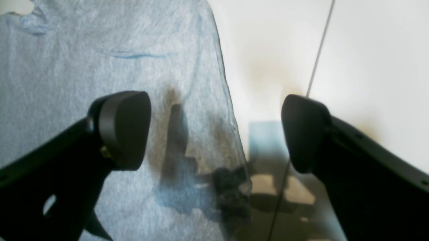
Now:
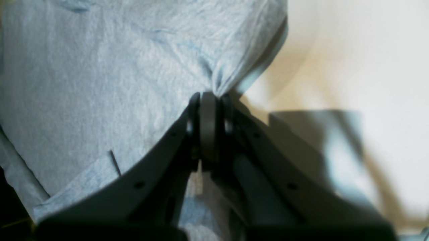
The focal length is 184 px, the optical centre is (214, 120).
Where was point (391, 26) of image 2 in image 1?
[246, 63]
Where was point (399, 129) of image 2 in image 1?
[254, 121]
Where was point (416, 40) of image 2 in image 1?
[257, 71]
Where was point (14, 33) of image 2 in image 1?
out of view
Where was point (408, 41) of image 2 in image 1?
[254, 71]
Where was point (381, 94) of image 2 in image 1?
[244, 101]
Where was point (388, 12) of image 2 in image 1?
[244, 55]
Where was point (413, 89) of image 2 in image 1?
[258, 98]
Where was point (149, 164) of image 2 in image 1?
on the gripper
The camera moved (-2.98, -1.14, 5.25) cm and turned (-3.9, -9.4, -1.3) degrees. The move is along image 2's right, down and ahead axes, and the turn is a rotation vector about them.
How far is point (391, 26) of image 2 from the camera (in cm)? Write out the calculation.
Same point in image 1: (246, 63)
Lens distortion: small
With the camera's turn undone = (246, 63) rotated by (3.9, 9.4, 1.3) degrees = (281, 47)
Shift in x = 281 - 391 = -110 px
Pixels from centre = 281 - 214 = 67 px
Depth = (focal length * move right - pixels from centre * move ahead) / shift = (184 * (-2.98) - 67 * 5.25) / (-110) = (-548.32 - 351.75) / (-110) = -900.07 / (-110) = 8.2 cm
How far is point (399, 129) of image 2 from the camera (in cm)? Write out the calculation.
Same point in image 1: (254, 121)
Lens distortion: small
With the camera's turn undone = (254, 121) rotated by (3.9, 9.4, 1.3) degrees = (287, 109)
Shift in x = 287 - 399 = -112 px
Pixels from centre = 287 - 214 = 73 px
Depth = (focal length * move right - pixels from centre * move ahead) / shift = (184 * (-2.98) - 73 * 5.25) / (-112) = (-548.32 - 383.25) / (-112) = -931.57 / (-112) = 8.3 cm
